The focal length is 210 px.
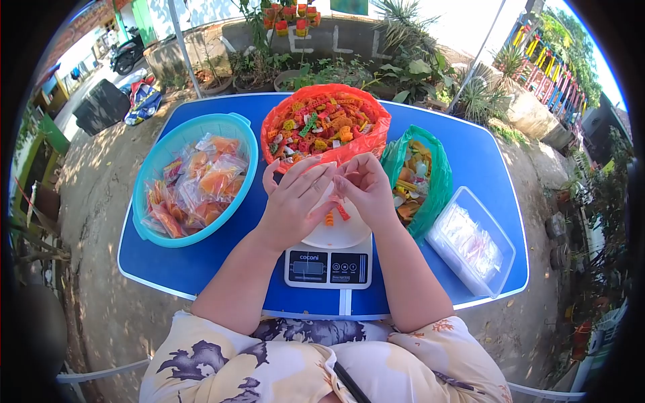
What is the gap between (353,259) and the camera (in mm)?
370

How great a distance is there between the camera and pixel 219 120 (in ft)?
1.344

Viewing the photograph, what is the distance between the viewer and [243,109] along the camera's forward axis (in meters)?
0.625

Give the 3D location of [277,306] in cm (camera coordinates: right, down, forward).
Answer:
(-8.7, 17.6, 34.5)

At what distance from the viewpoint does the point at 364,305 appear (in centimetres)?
35.4

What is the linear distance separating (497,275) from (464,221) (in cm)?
16.5

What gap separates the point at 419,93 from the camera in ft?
4.472

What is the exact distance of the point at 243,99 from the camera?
59.9 cm

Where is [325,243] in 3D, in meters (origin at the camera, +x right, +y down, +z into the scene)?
(0.000, 0.056, 0.359)

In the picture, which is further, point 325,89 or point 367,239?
point 325,89

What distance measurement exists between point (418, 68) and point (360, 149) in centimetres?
125.0

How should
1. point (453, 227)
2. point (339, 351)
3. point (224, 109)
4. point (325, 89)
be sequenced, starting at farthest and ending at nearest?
point (224, 109) > point (325, 89) > point (453, 227) > point (339, 351)

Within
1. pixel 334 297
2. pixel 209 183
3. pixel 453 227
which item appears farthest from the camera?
pixel 453 227

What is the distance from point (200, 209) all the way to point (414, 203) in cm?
43.6

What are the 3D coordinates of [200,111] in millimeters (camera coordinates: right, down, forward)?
(-434, -347, 561)

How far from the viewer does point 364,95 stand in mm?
449

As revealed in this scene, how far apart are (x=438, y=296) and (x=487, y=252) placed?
0.205m

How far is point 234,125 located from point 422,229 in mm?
466

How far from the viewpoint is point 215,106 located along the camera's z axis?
574 mm

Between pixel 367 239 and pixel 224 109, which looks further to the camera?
pixel 224 109

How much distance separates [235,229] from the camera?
0.371 m

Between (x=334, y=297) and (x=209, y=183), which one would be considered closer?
(x=209, y=183)

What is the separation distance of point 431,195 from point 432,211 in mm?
34
